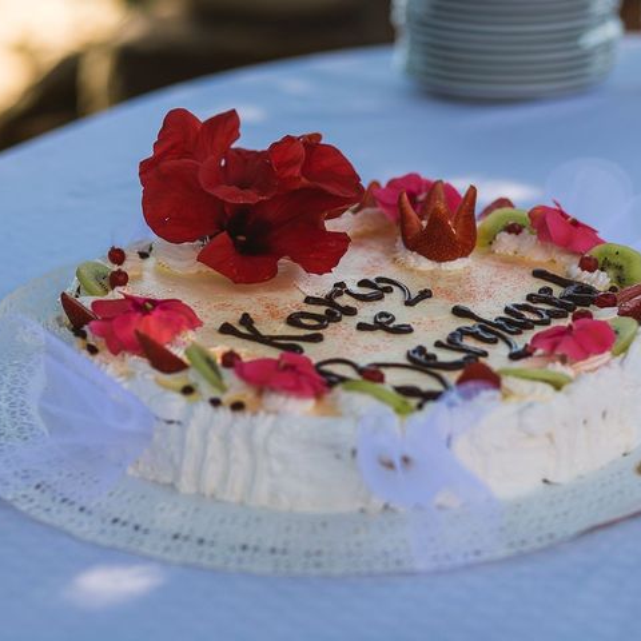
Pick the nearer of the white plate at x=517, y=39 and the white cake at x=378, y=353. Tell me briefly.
It looks like the white cake is nearer.

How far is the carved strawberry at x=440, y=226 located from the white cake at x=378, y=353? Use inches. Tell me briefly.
roughly 6 inches

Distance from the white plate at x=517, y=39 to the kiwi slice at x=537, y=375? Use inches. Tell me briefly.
approx 24 inches

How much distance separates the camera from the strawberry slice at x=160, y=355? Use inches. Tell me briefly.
Around 43 inches.

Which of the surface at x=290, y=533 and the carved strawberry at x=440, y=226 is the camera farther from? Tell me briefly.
The carved strawberry at x=440, y=226 is farther.

